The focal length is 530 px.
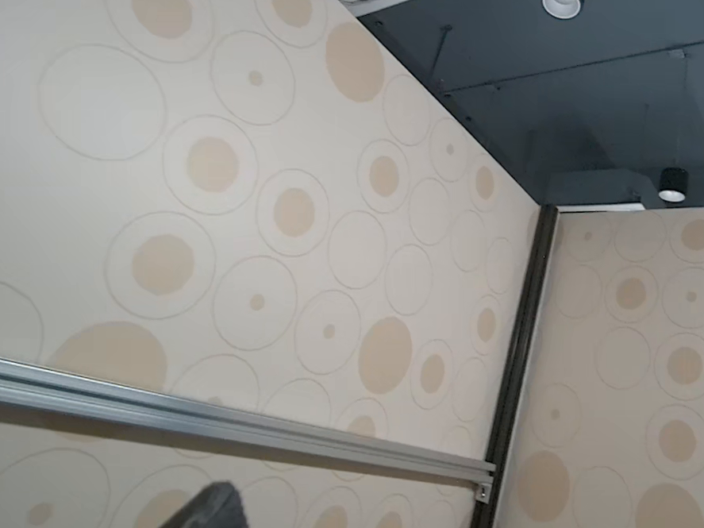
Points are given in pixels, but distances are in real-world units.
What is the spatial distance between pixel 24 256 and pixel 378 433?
0.466m

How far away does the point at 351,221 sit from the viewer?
0.769 metres

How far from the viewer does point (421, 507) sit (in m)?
0.886

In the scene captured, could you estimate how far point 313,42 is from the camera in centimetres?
70.9

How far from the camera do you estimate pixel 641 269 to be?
0.883m

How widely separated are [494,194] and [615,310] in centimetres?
30.1

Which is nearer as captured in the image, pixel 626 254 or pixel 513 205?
pixel 626 254

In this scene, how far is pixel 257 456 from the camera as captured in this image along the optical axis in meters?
0.713

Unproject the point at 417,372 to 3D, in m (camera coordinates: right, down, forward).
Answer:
(0.107, 0.157, 0.858)

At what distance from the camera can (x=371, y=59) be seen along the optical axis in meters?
0.770

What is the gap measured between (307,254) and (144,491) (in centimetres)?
27.9

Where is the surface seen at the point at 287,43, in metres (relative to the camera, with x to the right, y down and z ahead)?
(-0.074, -0.257, 0.689)

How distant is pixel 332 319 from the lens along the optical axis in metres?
0.761

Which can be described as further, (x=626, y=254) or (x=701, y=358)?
(x=626, y=254)

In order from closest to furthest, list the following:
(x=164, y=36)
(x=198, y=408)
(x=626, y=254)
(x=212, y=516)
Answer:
(x=212, y=516)
(x=164, y=36)
(x=198, y=408)
(x=626, y=254)

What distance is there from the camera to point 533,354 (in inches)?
39.31

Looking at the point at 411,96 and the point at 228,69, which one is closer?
the point at 228,69

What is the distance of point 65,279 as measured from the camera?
0.585 m

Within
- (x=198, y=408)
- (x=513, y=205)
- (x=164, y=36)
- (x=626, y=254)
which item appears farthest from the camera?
(x=513, y=205)

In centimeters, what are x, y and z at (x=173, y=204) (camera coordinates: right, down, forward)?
(-17.4, -6.2, 62.9)

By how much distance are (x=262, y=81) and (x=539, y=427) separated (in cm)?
70.6

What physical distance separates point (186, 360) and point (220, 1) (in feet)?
1.204

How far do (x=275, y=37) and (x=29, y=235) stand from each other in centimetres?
31.2
